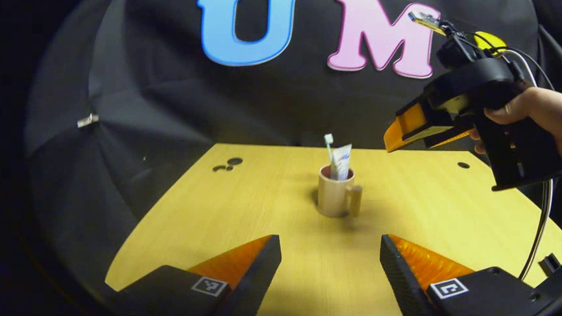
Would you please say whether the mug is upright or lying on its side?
Upright
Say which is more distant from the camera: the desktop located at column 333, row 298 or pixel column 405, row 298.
the desktop located at column 333, row 298
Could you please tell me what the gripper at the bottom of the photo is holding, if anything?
Nothing
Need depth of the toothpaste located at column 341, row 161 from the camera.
15.5 inches
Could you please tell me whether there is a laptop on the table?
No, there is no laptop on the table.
